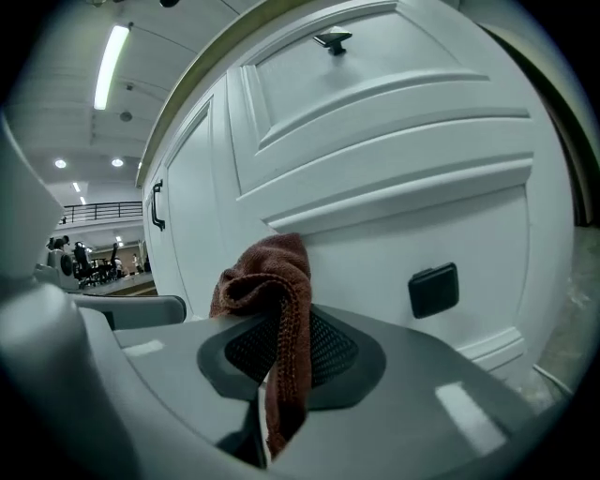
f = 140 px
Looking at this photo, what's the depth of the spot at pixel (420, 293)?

2.4 inches

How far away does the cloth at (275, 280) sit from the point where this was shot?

3.5 inches

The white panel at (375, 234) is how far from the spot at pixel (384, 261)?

0.8 inches

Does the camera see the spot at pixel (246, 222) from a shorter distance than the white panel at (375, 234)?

Nope

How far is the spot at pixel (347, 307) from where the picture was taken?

4.0 inches

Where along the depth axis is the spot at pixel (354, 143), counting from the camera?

3.2 inches

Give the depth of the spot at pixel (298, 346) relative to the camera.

3.2 inches

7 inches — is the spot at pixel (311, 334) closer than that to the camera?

Yep

